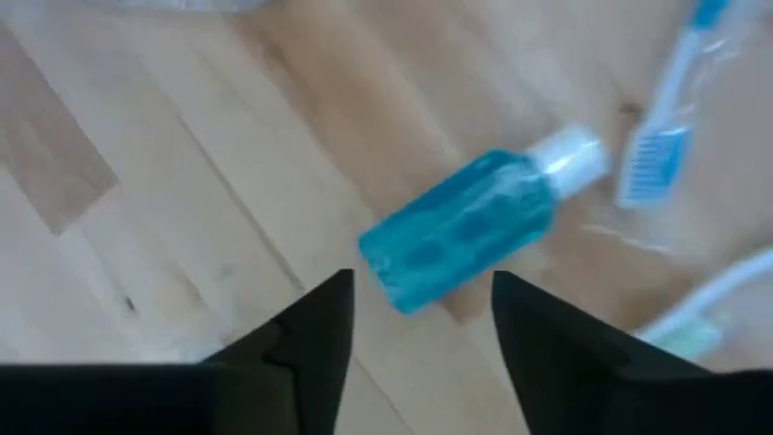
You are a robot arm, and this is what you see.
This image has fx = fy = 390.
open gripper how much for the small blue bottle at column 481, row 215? The small blue bottle at column 481, row 215 is approximately 3.5 centimetres in width.
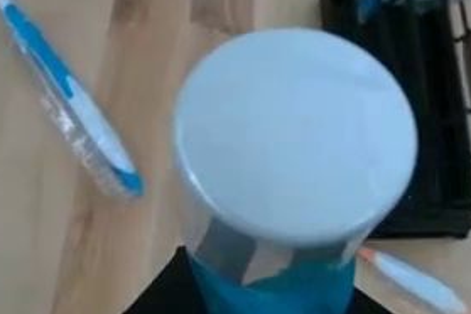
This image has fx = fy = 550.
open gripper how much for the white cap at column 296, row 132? The white cap at column 296, row 132 is approximately 2.4 centimetres in width.
